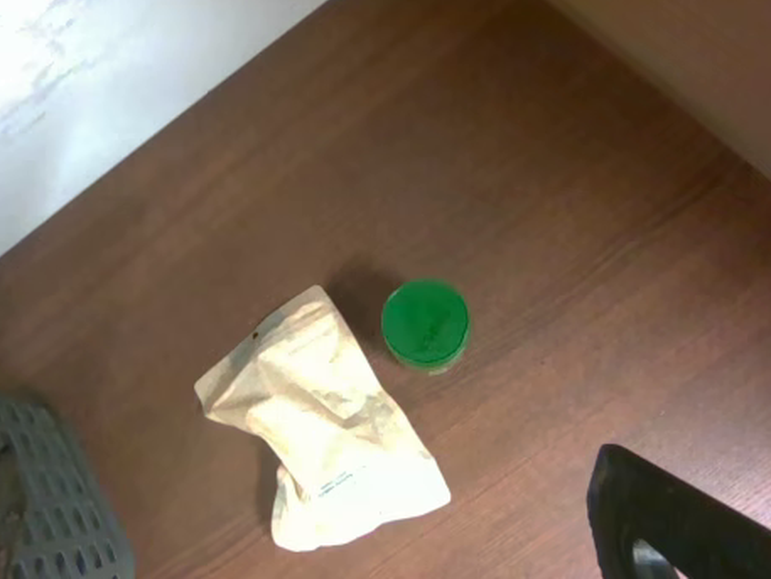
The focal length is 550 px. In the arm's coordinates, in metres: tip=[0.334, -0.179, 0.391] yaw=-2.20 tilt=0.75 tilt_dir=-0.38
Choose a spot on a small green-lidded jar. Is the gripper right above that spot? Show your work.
Small green-lidded jar: pixel (425, 314)
Going straight down, the gripper lands at: (414, 448)
Error right in the image ≈ 0.016 m
Error up in the image ≈ 0.098 m
Image right, in the arm's axes = (cos(yaw), sin(yaw)) = (cos(-2.20), sin(-2.20)) = (-0.589, -0.808)
Image up, in the arm's axes = (-sin(yaw), cos(yaw)) = (0.808, -0.589)
Move = error right * image right + error up * image up = 0.016 * (-0.589, -0.808) + 0.098 * (0.808, -0.589) = (0.070, -0.071) m
Goal = tip + move = (0.334, -0.179) + (0.070, -0.071) = (0.404, -0.250) m
Length of the move = sqrt(0.070^2 + (-0.071)^2) = 0.100 m
Lined up (within 0.02 m)? 0.100 >= 0.02, so no
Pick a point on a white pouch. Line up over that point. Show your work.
White pouch: pixel (291, 387)
Going straight down, the gripper lands at: (414, 448)
Error right in the image ≈ -0.101 m
Error up in the image ≈ 0.049 m
Image right, in the arm's axes = (cos(yaw), sin(yaw)) = (cos(-2.20), sin(-2.20)) = (-0.589, -0.808)
Image up, in the arm's axes = (-sin(yaw), cos(yaw)) = (0.808, -0.589)
Move = error right * image right + error up * image up = -0.101 * (-0.589, -0.808) + 0.049 * (0.808, -0.589) = (0.099, 0.053) m
Goal = tip + move = (0.334, -0.179) + (0.099, 0.053) = (0.433, -0.126) m
Length of the move = sqrt(0.099^2 + 0.053^2) = 0.112 m
Already lined up (within 0.02 m)? 0.112 >= 0.02, so no
